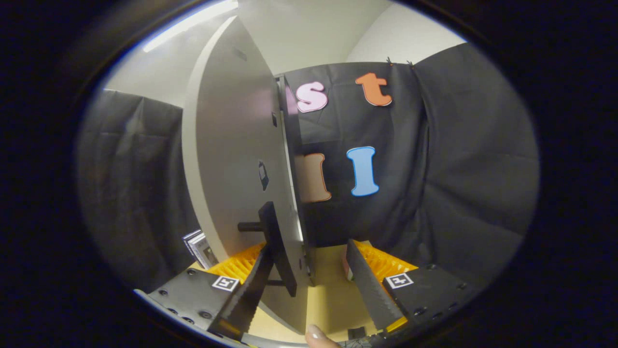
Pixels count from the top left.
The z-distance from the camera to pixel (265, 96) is 27.9 centimeters.
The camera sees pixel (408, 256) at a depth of 85.0 centimeters.
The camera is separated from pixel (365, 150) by 83.3 centimeters.
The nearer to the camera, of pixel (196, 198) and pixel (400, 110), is pixel (196, 198).
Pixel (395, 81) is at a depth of 69.5 centimeters.
